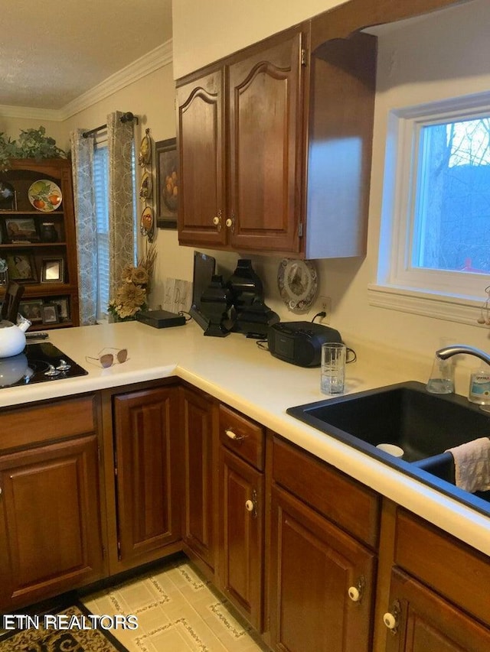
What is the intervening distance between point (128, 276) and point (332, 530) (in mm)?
2249

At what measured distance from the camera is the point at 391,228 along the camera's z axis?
1.90 metres

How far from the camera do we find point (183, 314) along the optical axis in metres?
2.83

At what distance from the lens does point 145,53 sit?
3.04 m

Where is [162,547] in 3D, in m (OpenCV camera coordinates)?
(-0.33, 0.90, 2.15)

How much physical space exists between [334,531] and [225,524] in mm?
600

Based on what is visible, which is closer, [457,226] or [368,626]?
[368,626]

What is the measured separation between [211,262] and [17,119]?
3134 millimetres

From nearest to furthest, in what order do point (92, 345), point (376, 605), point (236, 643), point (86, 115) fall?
point (376, 605), point (236, 643), point (92, 345), point (86, 115)

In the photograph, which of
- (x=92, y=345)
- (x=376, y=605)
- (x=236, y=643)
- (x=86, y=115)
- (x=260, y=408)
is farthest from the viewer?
(x=86, y=115)

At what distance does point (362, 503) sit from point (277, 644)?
2.31ft

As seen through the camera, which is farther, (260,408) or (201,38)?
(201,38)

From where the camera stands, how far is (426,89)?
169cm

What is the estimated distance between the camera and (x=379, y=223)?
6.22 feet

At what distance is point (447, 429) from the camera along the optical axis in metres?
1.60

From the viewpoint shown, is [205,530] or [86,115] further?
[86,115]

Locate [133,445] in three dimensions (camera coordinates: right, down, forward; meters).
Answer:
(-0.42, 0.45, 1.99)

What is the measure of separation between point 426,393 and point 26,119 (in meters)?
4.41

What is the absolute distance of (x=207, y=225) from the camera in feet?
7.29

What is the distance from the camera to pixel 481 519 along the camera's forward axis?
99cm

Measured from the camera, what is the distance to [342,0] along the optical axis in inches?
60.4

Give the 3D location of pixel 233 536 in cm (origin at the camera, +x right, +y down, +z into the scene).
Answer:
(-4, 71, 179)

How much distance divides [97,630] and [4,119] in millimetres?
4210
